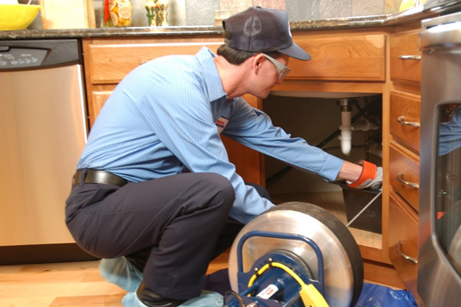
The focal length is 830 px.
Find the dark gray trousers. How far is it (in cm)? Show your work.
Position in the image: (157, 227)
Edges: (65, 218), (236, 232)
Apparent size = sqrt((236 - 65)^2 + (232 - 218)^2) = 172 px
True size: about 52.7 cm
Depth = focal length * true size / apparent size = 830 * 52.7 / 172 = 254.3 cm
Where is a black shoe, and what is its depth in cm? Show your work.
Position in the image: (156, 299)
Edges: (136, 292), (182, 303)
Apparent size = sqrt((182 - 136)^2 + (303 - 292)^2) = 47 px
True size: about 15.2 cm
Depth = focal length * true size / apparent size = 830 * 15.2 / 47 = 268.4 cm
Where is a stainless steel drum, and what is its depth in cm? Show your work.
Position in the image: (322, 236)
Edges: (250, 222), (361, 277)
Apparent size = sqrt((361 - 250)^2 + (277 - 222)^2) = 124 px
True size: about 35.4 cm
Depth = focal length * true size / apparent size = 830 * 35.4 / 124 = 237.0 cm
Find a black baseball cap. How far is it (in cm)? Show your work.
Position in the image: (263, 32)
Edges: (223, 20), (309, 55)
Apparent size = sqrt((309 - 223)^2 + (55 - 20)^2) = 93 px
True size: about 28.9 cm
Depth = focal length * true size / apparent size = 830 * 28.9 / 93 = 257.9 cm
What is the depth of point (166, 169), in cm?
271.7
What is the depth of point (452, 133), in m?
1.94
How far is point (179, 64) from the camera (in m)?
2.62
